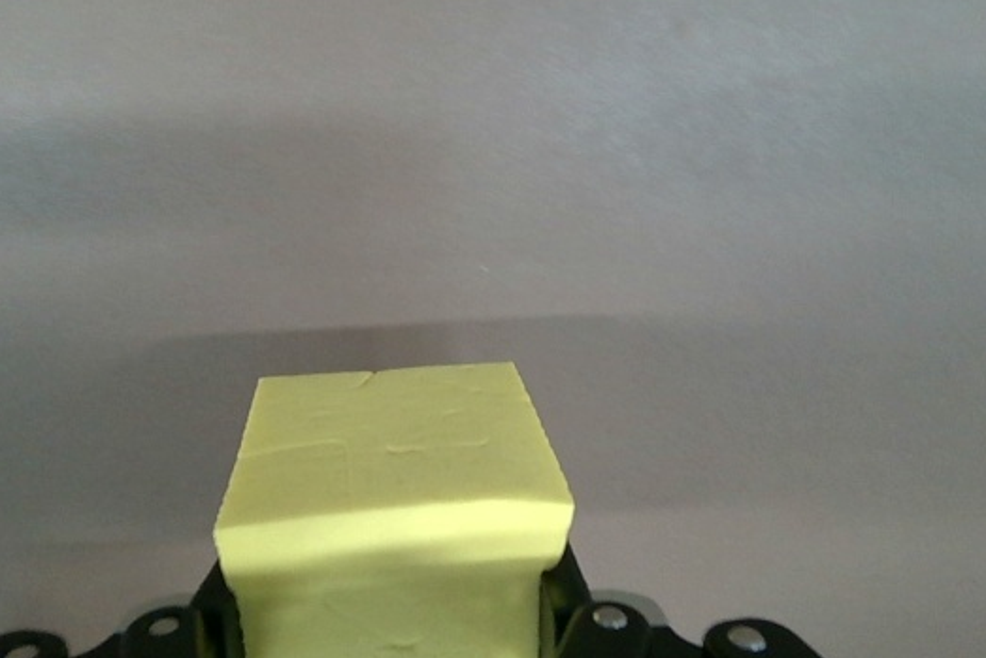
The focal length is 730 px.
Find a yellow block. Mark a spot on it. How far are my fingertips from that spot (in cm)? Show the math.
Where the fingertips would meet: pixel (401, 549), depth ≈ 16.4 cm
Yellow block: pixel (396, 515), depth ≈ 12.1 cm
Forward = object depth - fingertip depth = 12.1 - 16.4 = -4.3 cm
Right of the fingertips ≈ 0.2 cm
Down from the fingertips ≈ -2.1 cm
Total distance = √(forward² + right² + down²) = √((-4.3)² + 0.2² + (-2.1)²) = 4.8 cm
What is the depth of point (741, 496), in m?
0.26
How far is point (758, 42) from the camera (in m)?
0.23
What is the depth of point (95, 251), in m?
0.23
